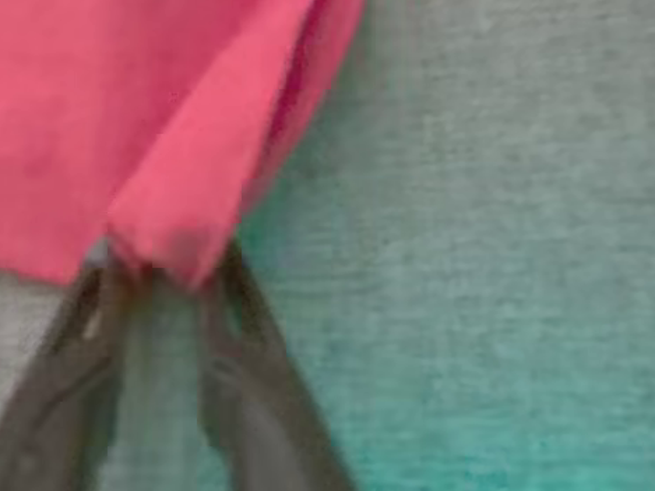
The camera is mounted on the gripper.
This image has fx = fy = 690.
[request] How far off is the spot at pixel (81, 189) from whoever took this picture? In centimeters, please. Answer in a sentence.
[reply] In this image, the depth of the spot at pixel (81, 189) is roughly 10.3 cm.
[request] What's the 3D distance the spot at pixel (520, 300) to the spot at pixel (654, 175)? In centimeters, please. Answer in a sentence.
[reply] distance from the spot at pixel (520, 300) to the spot at pixel (654, 175) is roughly 2.4 cm
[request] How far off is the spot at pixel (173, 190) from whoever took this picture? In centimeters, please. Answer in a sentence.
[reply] The spot at pixel (173, 190) has a depth from the camera of 9.5 cm.
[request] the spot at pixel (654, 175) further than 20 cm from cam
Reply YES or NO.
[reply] NO
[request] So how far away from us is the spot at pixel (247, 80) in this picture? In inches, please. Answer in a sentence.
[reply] The spot at pixel (247, 80) lies at roughly 4.0 in from the camera.
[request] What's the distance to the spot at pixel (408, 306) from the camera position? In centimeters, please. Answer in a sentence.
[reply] The spot at pixel (408, 306) lies at roughly 9.5 cm from the camera.
